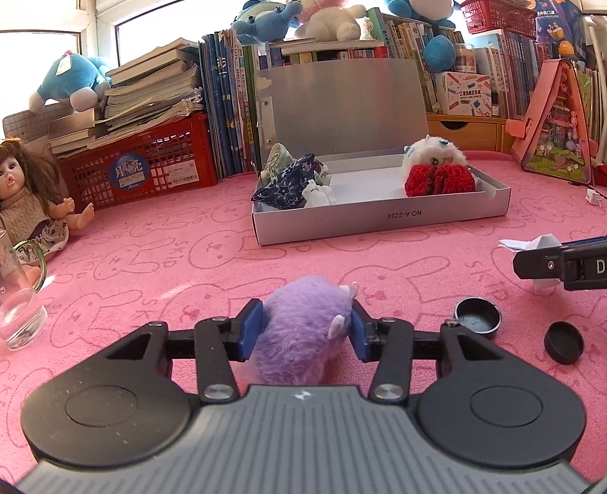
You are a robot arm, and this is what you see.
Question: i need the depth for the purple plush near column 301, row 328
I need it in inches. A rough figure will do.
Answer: 5 inches

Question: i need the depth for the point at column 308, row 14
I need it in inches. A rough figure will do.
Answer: 19 inches

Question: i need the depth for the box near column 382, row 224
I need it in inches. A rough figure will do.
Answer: 11 inches

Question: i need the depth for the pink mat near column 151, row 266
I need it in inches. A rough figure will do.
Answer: 11 inches

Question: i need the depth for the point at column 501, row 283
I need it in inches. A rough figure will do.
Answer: 7 inches

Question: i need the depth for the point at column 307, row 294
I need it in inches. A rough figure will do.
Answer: 5 inches

